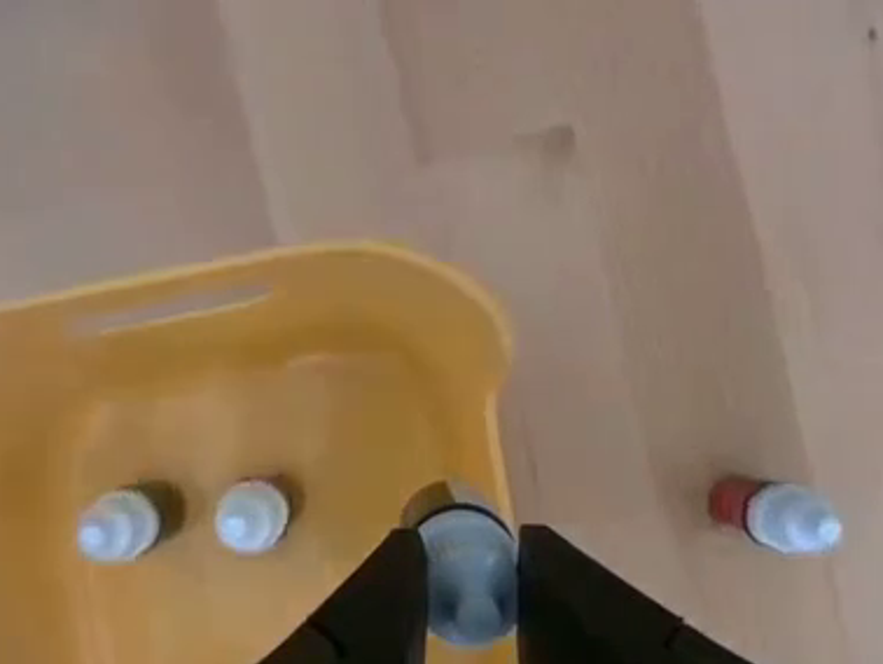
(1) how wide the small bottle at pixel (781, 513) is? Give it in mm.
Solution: 18 mm
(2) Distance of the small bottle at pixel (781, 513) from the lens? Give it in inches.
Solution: 7.9 in
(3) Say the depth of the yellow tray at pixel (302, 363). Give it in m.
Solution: 0.225 m
